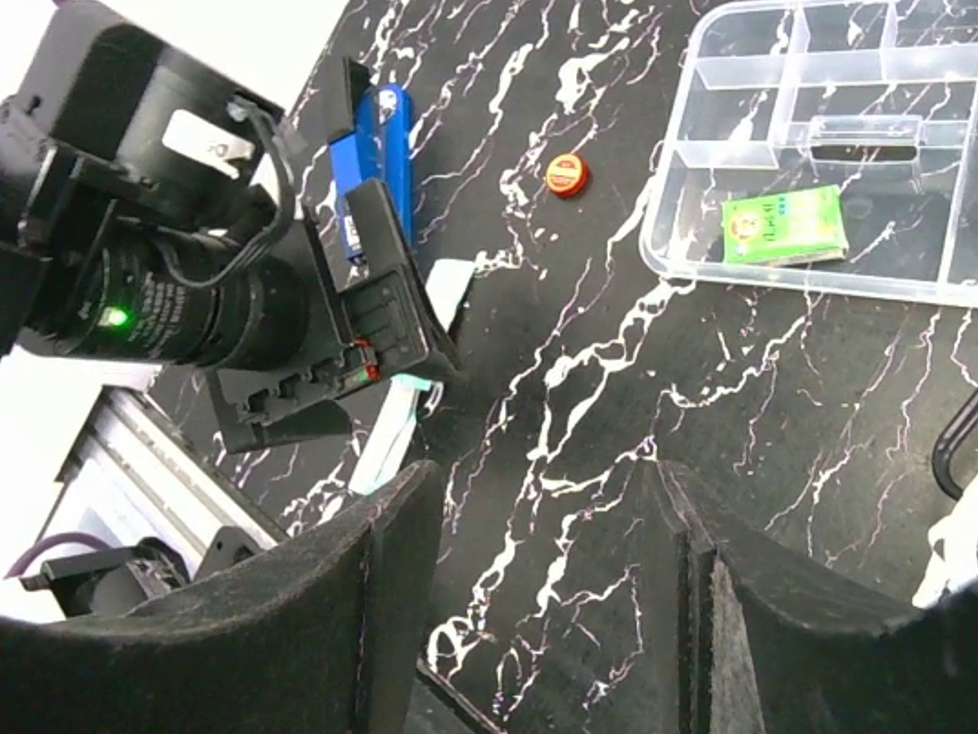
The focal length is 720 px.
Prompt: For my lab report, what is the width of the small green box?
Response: About 0.036 m.

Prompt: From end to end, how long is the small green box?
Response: About 0.054 m.

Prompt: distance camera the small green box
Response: About 0.344 m.

